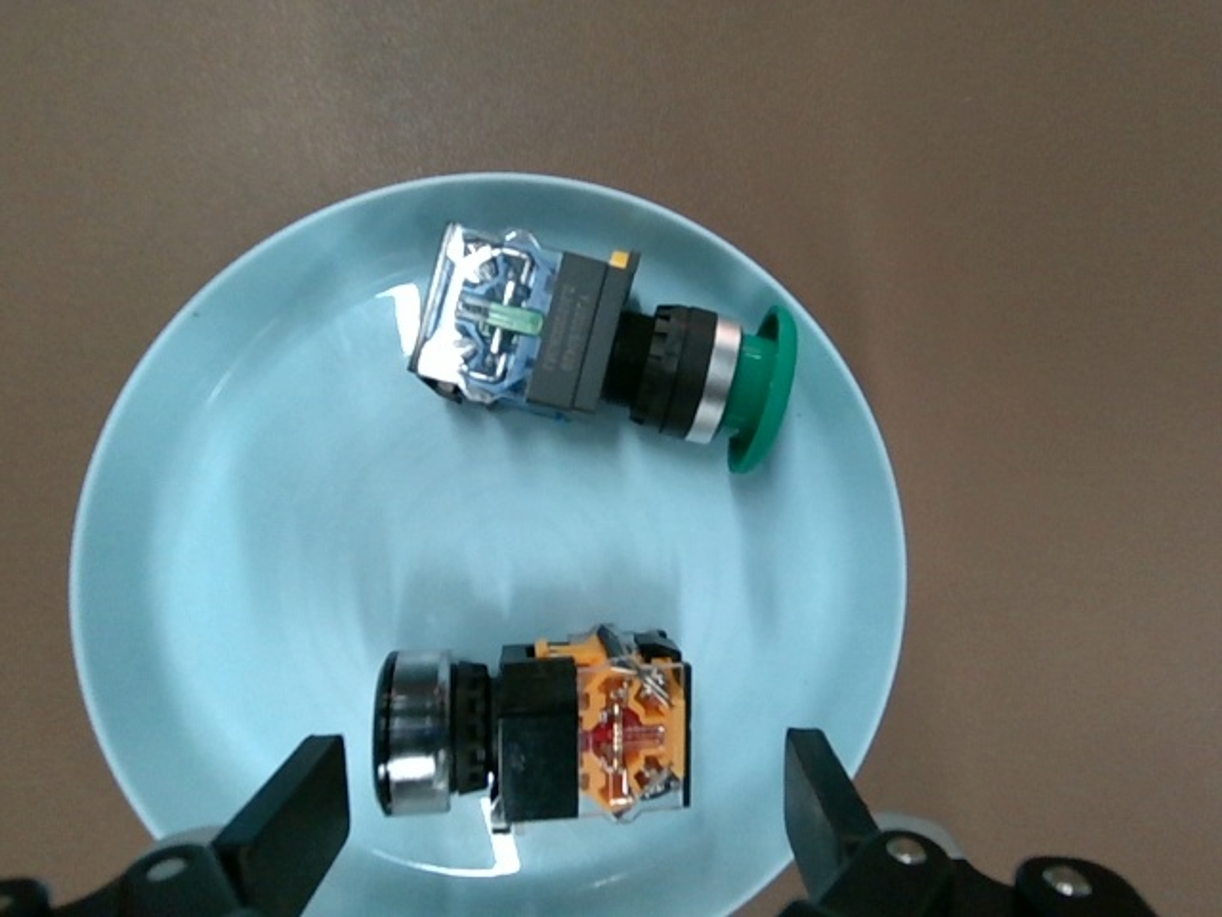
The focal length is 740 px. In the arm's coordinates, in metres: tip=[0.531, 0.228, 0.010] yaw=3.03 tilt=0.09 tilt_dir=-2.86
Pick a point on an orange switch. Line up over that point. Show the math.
Orange switch: pixel (537, 734)
Where the gripper would land: (570, 747)
Gap right in the picture ≈ -0.007 m
Gap up in the picture ≈ 0.006 m
Picture right, in the arm's axes = (cos(yaw), sin(yaw)) = (cos(3.03), sin(3.03)) = (-0.994, 0.111)
Picture up, in the arm's axes = (-sin(yaw), cos(yaw)) = (-0.111, -0.994)
Move = gap right × picture right + gap up × picture up = -0.007 × (-0.994, 0.111) + 0.006 × (-0.111, -0.994) = (0.006, -0.007) m
Target = tip + move = (0.531, 0.228) + (0.006, -0.007) = (0.537, 0.221) m
Distance to move = √(0.006² + (-0.007)²) = 0.009 m
Lined up to begin with (within 0.02 m)? 0.009 < 0.02, so yes
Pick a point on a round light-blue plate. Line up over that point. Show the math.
Round light-blue plate: pixel (212, 554)
Where the gripper would land: (570, 747)
Gap right in the picture ≈ -0.083 m
Gap up in the picture ≈ 0.043 m
Picture right, in the arm's axes = (cos(yaw), sin(yaw)) = (cos(3.03), sin(3.03)) = (-0.994, 0.111)
Picture up, in the arm's axes = (-sin(yaw), cos(yaw)) = (-0.111, -0.994)
Move = gap right × picture right + gap up × picture up = -0.083 × (-0.994, 0.111) + 0.043 × (-0.111, -0.994) = (0.078, -0.052) m
Target = tip + move = (0.531, 0.228) + (0.078, -0.052) = (0.609, 0.176) m
Distance to move = √(0.078² + (-0.052)²) = 0.094 m
Lined up to begin with (within 0.02 m)? 0.094 ≥ 0.02, so no
